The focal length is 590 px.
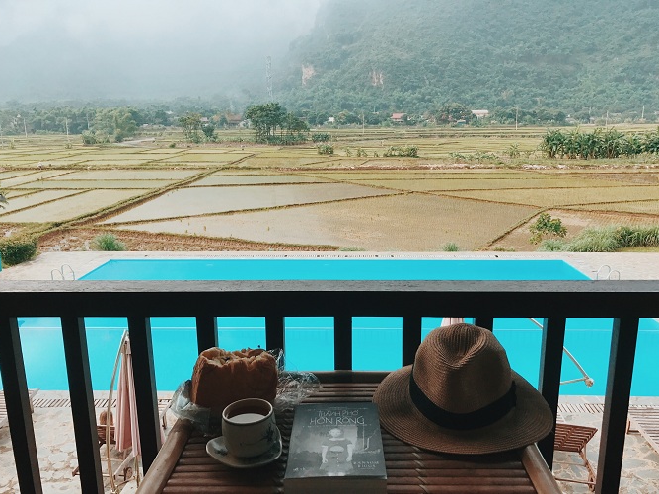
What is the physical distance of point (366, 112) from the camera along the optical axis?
13821mm

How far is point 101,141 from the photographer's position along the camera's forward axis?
13503 millimetres

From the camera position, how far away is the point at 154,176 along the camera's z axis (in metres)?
12.9

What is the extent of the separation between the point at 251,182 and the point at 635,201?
7879 mm

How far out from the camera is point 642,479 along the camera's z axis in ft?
9.94

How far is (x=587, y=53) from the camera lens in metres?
13.0

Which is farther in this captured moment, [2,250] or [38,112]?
[38,112]

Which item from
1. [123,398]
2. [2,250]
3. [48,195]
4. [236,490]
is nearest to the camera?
[236,490]

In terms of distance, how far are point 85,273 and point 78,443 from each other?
8.86m

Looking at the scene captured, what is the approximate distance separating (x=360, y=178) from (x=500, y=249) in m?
3.55

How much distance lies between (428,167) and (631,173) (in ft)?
13.7

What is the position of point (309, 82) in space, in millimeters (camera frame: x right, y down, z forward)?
(-504, -4106, 14617)

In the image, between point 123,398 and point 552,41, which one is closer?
point 123,398

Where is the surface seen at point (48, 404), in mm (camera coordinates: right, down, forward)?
(-1908, 1073, 3987)

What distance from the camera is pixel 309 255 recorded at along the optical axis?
10.3 m

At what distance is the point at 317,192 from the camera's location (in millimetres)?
12469

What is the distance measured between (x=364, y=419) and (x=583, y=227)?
11.5 metres

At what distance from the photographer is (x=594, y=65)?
1290 cm

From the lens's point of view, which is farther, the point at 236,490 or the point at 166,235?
the point at 166,235

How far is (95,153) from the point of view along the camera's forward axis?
43.8 feet

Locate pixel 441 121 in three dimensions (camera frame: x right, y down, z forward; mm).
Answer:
(2547, -2850, 13346)

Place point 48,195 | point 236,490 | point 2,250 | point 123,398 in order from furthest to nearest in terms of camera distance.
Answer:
point 48,195
point 2,250
point 123,398
point 236,490

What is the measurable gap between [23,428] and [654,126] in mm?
13842
